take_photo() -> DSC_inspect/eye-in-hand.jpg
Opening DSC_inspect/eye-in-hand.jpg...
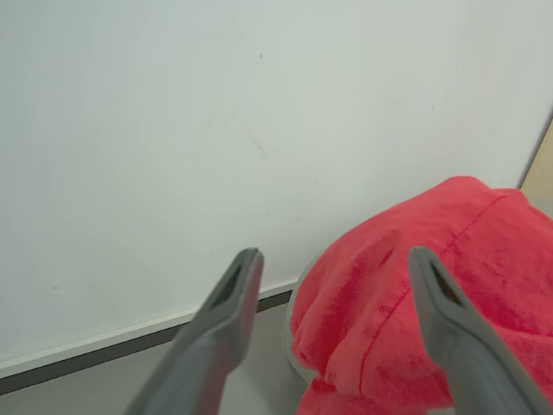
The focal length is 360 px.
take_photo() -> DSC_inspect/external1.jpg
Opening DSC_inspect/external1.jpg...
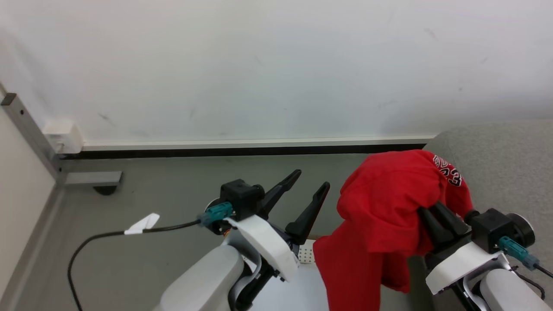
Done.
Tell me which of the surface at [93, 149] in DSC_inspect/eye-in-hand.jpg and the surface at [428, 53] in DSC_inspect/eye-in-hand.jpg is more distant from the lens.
My answer is the surface at [428, 53] in DSC_inspect/eye-in-hand.jpg.

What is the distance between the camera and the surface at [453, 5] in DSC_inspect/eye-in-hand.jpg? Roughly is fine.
Roughly 84 cm.

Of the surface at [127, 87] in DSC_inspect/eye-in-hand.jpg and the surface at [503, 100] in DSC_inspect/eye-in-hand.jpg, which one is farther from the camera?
It's the surface at [503, 100] in DSC_inspect/eye-in-hand.jpg.

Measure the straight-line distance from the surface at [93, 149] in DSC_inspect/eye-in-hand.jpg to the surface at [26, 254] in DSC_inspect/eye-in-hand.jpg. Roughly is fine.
Roughly 19 cm.

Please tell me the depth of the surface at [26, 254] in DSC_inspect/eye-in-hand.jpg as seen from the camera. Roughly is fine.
Depth: 58 cm.

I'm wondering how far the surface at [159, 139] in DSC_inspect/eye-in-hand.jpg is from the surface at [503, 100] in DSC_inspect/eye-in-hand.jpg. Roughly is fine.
I'd say 111 cm.

